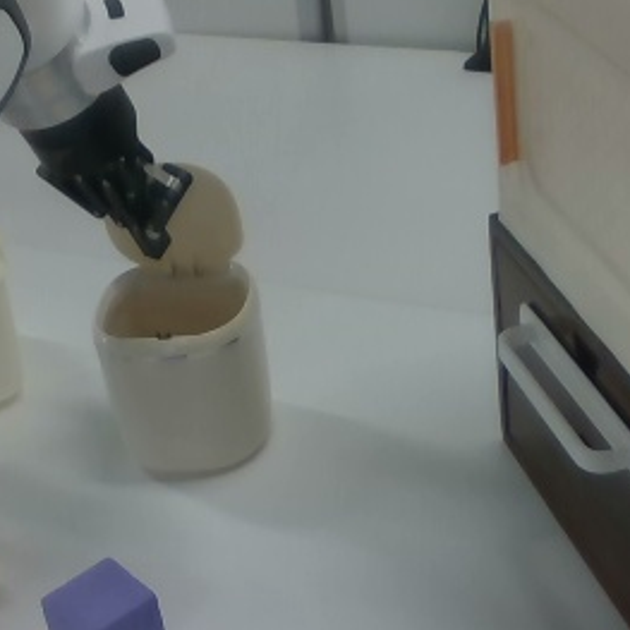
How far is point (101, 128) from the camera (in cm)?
95.0
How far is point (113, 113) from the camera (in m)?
0.95
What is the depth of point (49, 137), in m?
0.94
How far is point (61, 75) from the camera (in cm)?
89.9
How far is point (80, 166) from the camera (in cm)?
96.6
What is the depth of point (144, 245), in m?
1.08
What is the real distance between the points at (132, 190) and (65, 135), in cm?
8.2
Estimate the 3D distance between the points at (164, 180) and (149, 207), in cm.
5.7
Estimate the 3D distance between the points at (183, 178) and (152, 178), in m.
0.02
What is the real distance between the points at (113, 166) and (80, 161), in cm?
3.5
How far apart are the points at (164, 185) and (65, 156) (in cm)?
7.3
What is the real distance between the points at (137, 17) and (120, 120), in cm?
7.7
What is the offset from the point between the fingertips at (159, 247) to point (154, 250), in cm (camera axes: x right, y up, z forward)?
-0.2, -0.3, -1.7
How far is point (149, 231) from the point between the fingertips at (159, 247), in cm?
3.5
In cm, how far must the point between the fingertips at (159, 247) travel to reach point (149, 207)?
5.4
